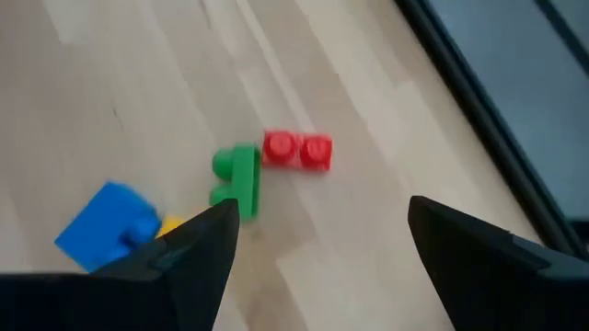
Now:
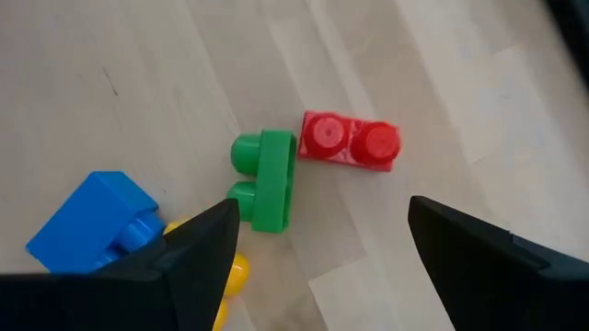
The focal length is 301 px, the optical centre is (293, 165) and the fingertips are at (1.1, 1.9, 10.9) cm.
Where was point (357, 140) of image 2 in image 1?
[303, 148]
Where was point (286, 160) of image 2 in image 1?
[252, 166]
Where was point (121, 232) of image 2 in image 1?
[128, 227]
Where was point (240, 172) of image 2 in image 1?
[219, 177]
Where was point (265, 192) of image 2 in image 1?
[237, 191]
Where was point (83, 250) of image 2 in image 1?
[100, 243]
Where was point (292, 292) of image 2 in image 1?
[264, 271]
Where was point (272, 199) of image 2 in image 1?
[243, 196]
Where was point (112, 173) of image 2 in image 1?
[121, 184]
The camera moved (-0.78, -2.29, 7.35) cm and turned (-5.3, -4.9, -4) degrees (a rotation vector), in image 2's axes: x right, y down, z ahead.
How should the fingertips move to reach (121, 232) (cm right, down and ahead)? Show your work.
Match in image 1: (128, 227)
Lens distortion: small
With the camera's turn undone = (128, 227) rotated by (5.3, 4.9, 4) degrees = (159, 186)
Shift in y = 186 - 232 = -46 px
Pixels from centre = 186 - 165 = 21 px
Depth = (focal length * move down - pixels from centre * move ahead) / shift = (301 * (-2.29) - 21 * 7.35) / (-46) = (-689.29 - 154.35) / (-46) = -843.64 / (-46) = 18.3 cm
Right of the camera = (x - centre x) * depth / focal length = (121 - 293) * 18.3 / 301 = -10.5 cm
Down from the camera = (y - centre y) * depth / focal length = (232 - 165) * 18.3 / 301 = 4.1 cm
Offset = (right, down, depth) - fingertips = (-10.5, 4.1, 18.3) - (1.1, 1.9, 10.9) = (-11.6, 2.2, 7.4) cm
Would closing now pinch that exact spot? no
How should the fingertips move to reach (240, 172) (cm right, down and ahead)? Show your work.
Match in image 1: (219, 177)
Lens distortion: small
With the camera's turn undone = (219, 177) rotated by (5.3, 4.9, 4) degrees = (246, 145)
Shift in y = 145 - 172 = -27 px
Pixels from centre = 145 - 165 = -20 px
Depth = (focal length * move down - pixels from centre * move ahead) / shift = (301 * (-2.29) - (-20) * 7.35) / (-27) = (-689.29 - (-147)) / (-27) = -542.29 / (-27) = 20.1 cm
Right of the camera = (x - centre x) * depth / focal length = (240 - 293) * 20.1 / 301 = -3.5 cm
Down from the camera = (y - centre y) * depth / focal length = (172 - 165) * 20.1 / 301 = 0.5 cm
Offset = (right, down, depth) - fingertips = (-3.5, 0.5, 20.1) - (1.1, 1.9, 10.9) = (-4.6, -1.4, 9.2) cm
Would closing now pinch that exact spot? no
